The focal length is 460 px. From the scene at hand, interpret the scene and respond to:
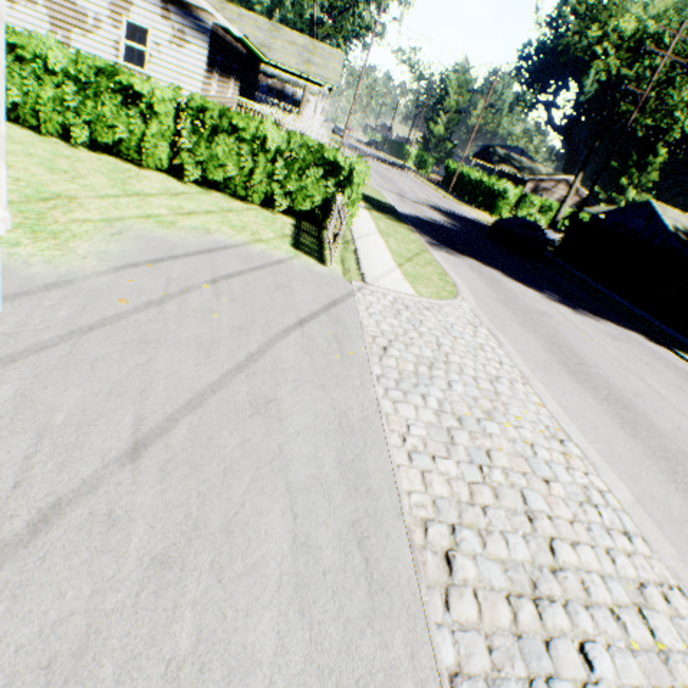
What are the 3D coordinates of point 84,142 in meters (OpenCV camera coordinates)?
(-7.52, -5.79, 13.95)

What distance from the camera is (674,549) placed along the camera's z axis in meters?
5.33

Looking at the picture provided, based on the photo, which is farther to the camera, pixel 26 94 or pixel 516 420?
pixel 26 94

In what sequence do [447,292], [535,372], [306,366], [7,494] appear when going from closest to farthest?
[7,494], [306,366], [535,372], [447,292]

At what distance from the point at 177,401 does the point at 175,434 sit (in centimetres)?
54

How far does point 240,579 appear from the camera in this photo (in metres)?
3.29

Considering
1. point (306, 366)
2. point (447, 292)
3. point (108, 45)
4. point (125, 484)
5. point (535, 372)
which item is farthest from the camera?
point (108, 45)

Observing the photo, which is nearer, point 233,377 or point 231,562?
point 231,562

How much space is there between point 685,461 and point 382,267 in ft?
25.9

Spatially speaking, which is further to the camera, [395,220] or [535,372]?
[395,220]

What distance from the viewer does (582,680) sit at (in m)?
3.34

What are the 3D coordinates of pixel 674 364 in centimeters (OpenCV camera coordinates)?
(1064, 68, 1446)

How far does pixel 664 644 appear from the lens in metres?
3.92

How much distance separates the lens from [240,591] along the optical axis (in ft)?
10.5

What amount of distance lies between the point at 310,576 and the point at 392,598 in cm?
68

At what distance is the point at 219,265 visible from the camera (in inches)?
348

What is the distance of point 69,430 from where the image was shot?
405 cm

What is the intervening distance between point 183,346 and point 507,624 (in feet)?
15.2

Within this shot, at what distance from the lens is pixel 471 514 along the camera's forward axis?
15.4 ft

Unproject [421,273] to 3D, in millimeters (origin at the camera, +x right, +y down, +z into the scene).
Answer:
(2251, -1984, 13281)

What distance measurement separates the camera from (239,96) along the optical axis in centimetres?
2971

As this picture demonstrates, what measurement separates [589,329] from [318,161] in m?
9.98

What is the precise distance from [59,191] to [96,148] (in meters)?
5.30
